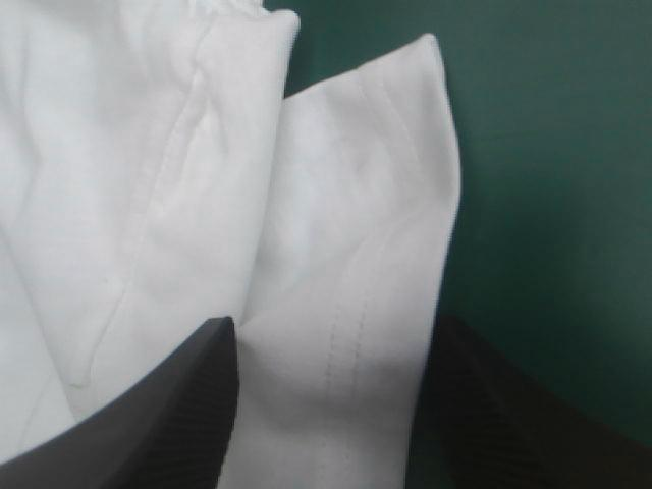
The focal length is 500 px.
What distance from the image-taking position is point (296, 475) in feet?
0.382

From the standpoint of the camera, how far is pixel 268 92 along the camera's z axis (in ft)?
0.439

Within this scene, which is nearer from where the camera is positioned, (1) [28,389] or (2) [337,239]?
(2) [337,239]

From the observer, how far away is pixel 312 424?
11.5cm

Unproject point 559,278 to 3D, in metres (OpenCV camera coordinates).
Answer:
(0.055, 0.013, 0.118)

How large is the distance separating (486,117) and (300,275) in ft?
0.198

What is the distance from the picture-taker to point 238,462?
12.2cm

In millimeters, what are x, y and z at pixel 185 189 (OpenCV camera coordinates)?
(-39, -9, 141)

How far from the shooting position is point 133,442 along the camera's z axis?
7.0 cm

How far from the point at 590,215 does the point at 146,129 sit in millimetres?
123

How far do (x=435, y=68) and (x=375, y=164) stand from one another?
2.8 cm

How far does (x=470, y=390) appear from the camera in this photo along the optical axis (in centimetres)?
9.3

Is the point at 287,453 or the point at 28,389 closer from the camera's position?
the point at 287,453

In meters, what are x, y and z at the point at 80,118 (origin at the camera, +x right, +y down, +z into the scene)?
(-0.078, -0.033, 0.163)

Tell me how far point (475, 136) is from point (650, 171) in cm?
3.8

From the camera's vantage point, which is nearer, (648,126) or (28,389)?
(648,126)

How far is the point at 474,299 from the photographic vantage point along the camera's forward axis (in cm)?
12.5

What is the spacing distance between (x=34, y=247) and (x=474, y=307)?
0.126 m

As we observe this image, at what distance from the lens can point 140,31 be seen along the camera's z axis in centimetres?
15.6

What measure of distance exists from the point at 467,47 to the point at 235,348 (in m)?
0.093

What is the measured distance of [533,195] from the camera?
0.121m
